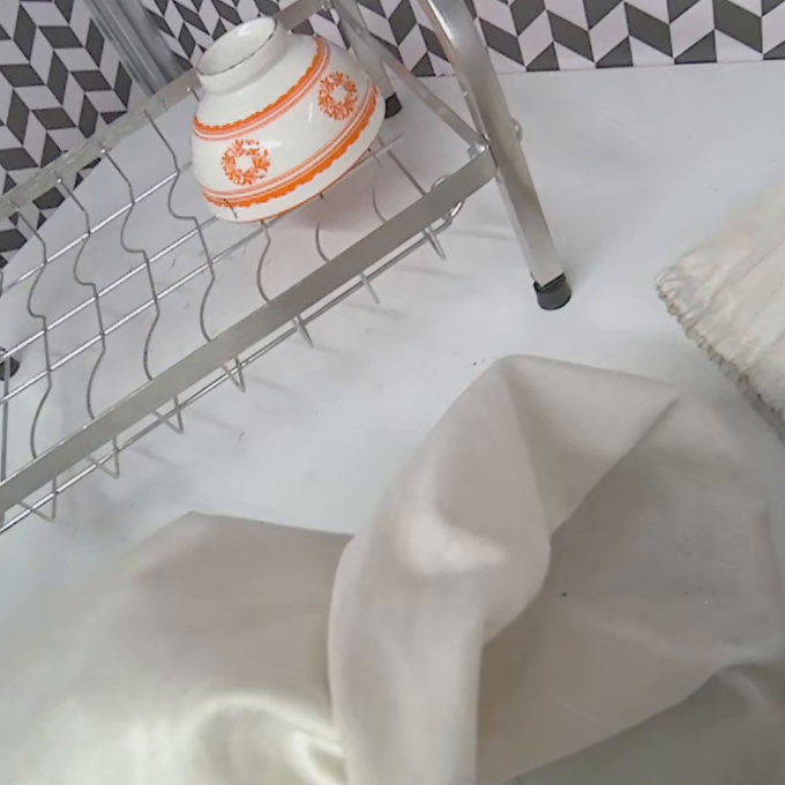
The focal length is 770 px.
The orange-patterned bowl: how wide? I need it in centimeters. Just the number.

10.6

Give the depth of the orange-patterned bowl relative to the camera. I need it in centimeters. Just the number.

40.8

